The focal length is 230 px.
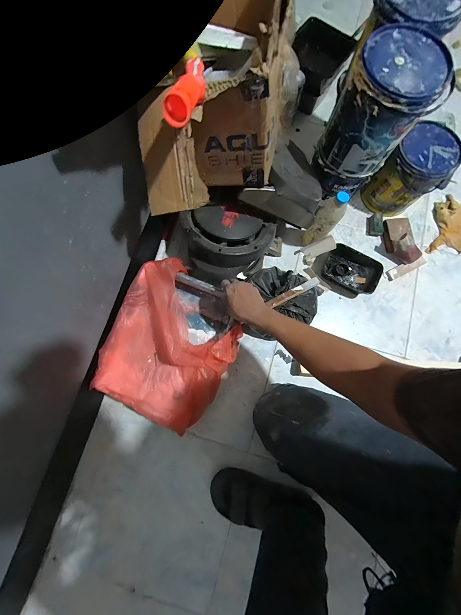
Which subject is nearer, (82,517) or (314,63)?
(82,517)

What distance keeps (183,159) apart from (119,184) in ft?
0.72

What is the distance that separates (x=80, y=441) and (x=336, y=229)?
1027 millimetres

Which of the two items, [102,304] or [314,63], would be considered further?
[314,63]

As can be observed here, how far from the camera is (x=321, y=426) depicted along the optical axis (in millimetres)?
467

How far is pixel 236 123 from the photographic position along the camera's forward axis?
0.42m

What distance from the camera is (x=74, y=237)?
1.398ft

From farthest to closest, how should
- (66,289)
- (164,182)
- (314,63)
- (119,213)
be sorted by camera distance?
(314,63) → (119,213) → (66,289) → (164,182)

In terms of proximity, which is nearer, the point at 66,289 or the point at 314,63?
the point at 66,289

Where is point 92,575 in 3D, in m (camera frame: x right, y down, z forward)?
(-0.357, 0.694, 0.600)

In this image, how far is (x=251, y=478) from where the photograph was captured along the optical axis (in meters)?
0.62

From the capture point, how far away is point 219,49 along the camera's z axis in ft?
1.45

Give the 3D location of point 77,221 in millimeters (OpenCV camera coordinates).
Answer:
(-281, -158, 425)

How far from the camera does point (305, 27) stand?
0.84m

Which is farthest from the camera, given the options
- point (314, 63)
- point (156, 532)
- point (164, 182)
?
point (314, 63)

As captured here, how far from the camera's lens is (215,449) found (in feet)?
2.17

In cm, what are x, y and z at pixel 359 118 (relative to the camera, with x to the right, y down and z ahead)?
(27.3, -40.0, 49.2)

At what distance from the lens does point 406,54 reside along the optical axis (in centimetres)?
44.6

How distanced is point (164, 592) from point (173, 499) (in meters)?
0.22

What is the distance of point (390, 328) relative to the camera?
74.1 cm

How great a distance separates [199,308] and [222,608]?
777mm

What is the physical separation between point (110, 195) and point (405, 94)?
605 mm

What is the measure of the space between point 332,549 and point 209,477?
403 mm
